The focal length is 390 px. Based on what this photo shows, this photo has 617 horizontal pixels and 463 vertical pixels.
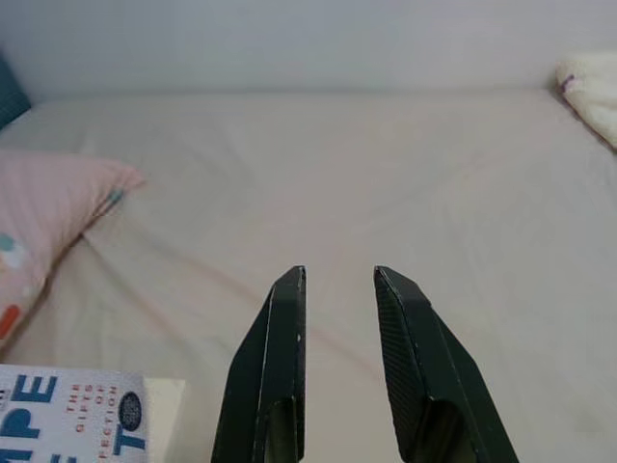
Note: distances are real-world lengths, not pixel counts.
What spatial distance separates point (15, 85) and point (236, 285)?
799 mm

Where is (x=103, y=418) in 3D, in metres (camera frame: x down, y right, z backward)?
(0.186, -0.200, -0.384)

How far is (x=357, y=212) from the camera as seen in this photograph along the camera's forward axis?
0.627 m

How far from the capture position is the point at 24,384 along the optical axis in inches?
16.00

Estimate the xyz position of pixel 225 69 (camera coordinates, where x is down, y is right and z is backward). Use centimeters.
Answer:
(-36.1, -19.1, -90.4)

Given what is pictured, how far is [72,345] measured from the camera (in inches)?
18.80

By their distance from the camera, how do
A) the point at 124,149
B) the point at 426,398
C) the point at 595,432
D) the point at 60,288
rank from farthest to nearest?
the point at 124,149
the point at 60,288
the point at 595,432
the point at 426,398

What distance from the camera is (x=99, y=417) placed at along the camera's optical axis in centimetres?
38.6

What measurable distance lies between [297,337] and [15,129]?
1035 millimetres

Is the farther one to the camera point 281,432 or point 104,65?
point 104,65

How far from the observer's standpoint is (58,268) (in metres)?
0.564

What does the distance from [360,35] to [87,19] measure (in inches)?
23.09

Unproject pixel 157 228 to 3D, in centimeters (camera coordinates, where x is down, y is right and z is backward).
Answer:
(0.1, -23.5, -61.5)

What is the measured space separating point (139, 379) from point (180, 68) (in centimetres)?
74.3

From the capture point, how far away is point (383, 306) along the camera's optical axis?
96 mm

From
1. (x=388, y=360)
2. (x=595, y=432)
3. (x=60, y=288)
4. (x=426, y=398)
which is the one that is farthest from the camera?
(x=60, y=288)

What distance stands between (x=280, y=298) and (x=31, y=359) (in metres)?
0.518

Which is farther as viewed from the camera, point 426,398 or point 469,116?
point 469,116

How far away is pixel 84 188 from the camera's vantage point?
1.984 ft

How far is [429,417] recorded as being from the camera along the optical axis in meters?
0.068

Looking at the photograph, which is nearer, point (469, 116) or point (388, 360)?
point (388, 360)

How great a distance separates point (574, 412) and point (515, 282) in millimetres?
165

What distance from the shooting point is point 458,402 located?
65 millimetres
